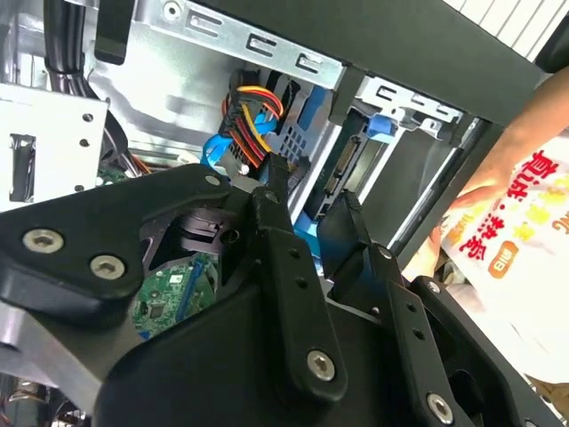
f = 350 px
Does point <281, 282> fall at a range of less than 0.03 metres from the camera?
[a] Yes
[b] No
b

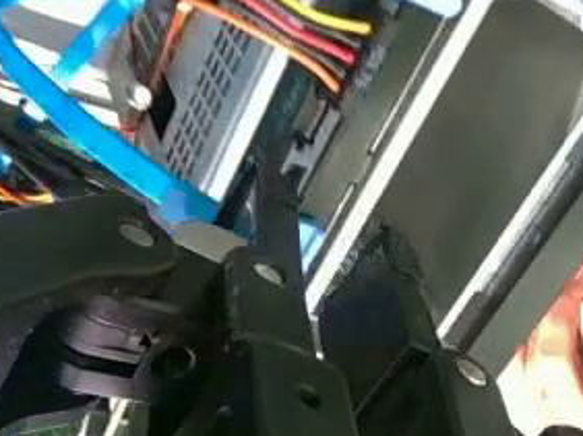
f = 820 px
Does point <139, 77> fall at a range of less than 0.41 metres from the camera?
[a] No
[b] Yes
b

